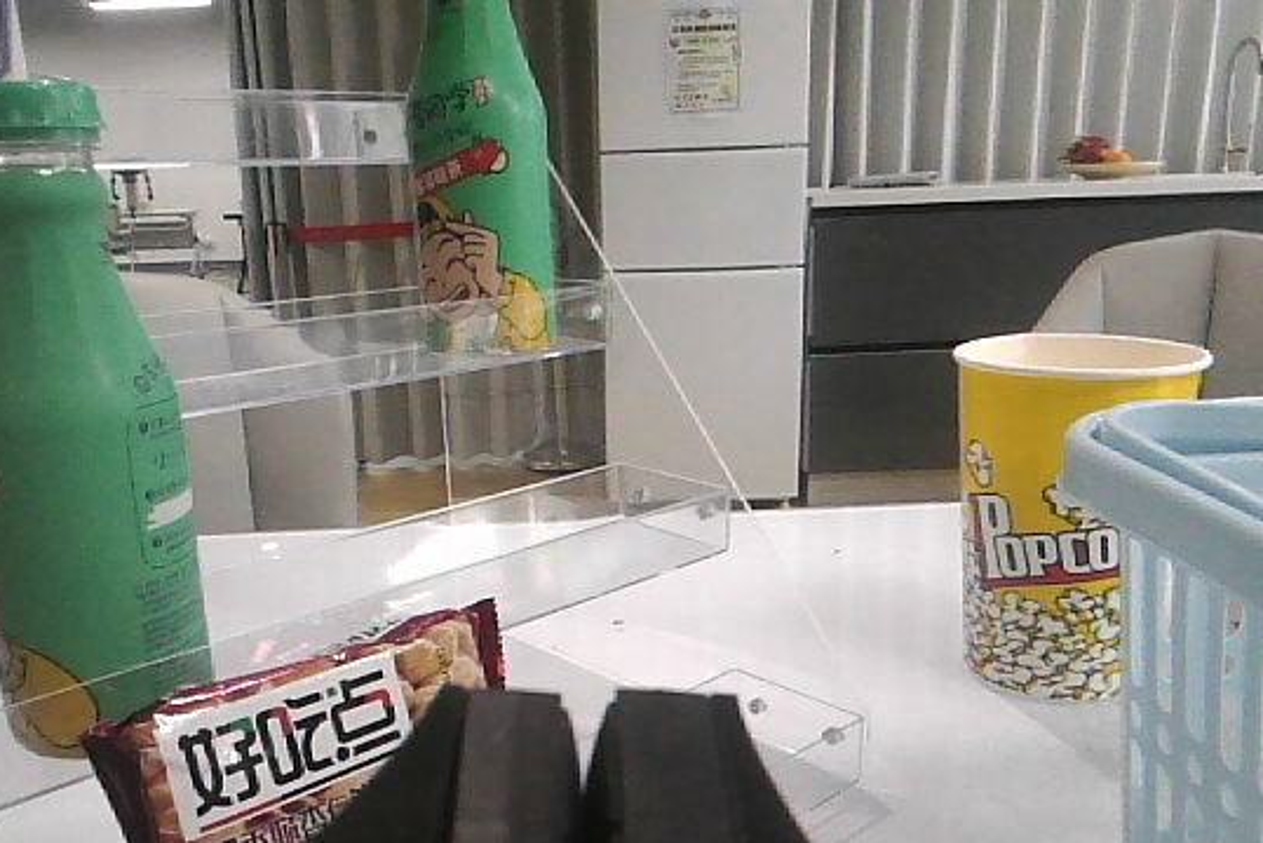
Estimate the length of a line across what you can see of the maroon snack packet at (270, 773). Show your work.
Physical span ≈ 13.5 cm
Opposite edges: (126, 835), (504, 674)
Apparent span = √((504 − 126)² + (835 − 674)²) = 411 px
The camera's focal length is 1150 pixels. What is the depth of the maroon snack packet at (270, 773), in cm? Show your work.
Depth = focal length × physical span ÷ apparent span = 1150 × 13.5 ÷ 411 = 37.8 cm
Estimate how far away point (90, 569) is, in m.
0.356
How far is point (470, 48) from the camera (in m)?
0.515
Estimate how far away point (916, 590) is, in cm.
76.7
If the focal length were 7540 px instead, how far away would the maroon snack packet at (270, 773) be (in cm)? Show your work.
Depth = focal length × physical span ÷ apparent span = 7540 × 13.5 ÷ 411 = 247.7 cm
